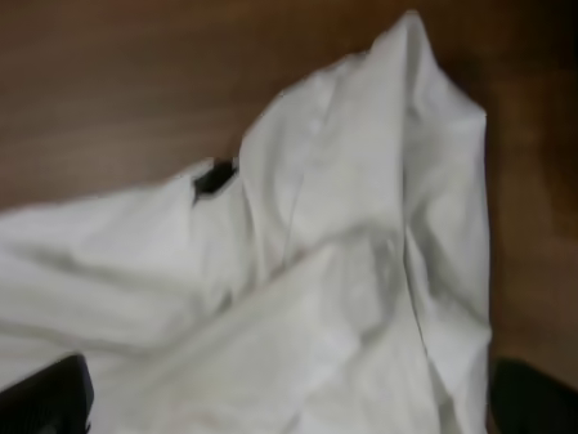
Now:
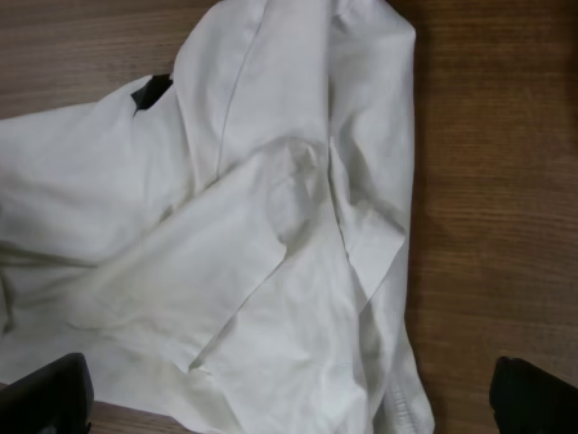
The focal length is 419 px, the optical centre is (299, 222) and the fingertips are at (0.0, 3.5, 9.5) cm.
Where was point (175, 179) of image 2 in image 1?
[237, 264]
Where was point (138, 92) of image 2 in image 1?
[200, 179]
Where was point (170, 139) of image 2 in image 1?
[233, 225]
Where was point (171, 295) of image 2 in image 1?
[230, 390]
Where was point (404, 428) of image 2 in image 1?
out of view
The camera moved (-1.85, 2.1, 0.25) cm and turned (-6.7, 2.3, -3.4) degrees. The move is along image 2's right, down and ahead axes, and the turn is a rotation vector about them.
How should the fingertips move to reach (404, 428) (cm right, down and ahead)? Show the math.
In image 1: out of view, so can't triangulate
Depth ≈ 23.9 cm
Right of the camera = (x - centre x) * depth / focal length = (404 - 299) * 23.9 / 419 = 6.0 cm
Down from the camera = (y - centre y) * depth / focal length = (428 - 222) * 23.9 / 419 = 11.8 cm
From the fingertips = (right, down, depth) - fingertips = (6.0, 11.8, 23.9) - (0.0, 3.5, 9.5) = (6.0, 8.3, 14.4) cm
Between the fingers? no
